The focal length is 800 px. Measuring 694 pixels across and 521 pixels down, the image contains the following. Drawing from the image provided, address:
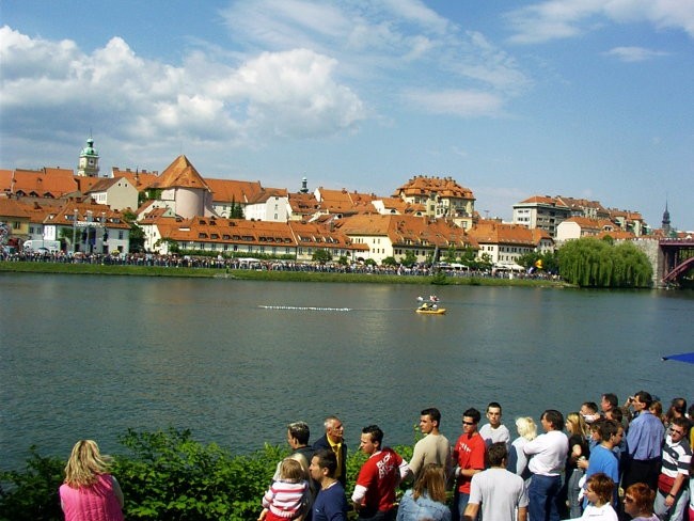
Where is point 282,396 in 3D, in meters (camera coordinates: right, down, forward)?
(-2.00, 4.22, 24.91)

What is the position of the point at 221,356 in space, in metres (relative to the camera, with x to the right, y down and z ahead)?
(-5.27, 4.01, 33.75)

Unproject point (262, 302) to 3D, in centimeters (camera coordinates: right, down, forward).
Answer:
(-659, 327, 6238)

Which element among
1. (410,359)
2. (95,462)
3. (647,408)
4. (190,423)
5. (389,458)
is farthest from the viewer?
(410,359)

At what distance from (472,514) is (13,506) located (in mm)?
4987

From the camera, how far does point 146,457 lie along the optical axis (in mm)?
10555

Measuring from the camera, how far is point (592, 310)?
236ft

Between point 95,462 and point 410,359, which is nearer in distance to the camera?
point 95,462

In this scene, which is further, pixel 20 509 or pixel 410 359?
pixel 410 359

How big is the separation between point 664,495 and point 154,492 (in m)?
6.35

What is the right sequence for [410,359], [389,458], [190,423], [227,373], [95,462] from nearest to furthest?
[95,462]
[389,458]
[190,423]
[227,373]
[410,359]

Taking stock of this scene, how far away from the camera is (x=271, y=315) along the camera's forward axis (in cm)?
5181

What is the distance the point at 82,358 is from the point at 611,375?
70.6ft

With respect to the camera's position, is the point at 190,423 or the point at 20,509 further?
the point at 190,423

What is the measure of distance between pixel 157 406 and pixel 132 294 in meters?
41.7

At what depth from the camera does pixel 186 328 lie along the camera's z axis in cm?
4319

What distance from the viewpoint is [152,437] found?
1112 cm

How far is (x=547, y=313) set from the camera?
218ft

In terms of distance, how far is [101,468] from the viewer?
22.0 feet

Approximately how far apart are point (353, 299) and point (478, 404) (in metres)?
47.4

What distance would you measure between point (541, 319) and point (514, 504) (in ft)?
176

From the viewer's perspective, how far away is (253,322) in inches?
1852

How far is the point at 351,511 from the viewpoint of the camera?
977cm
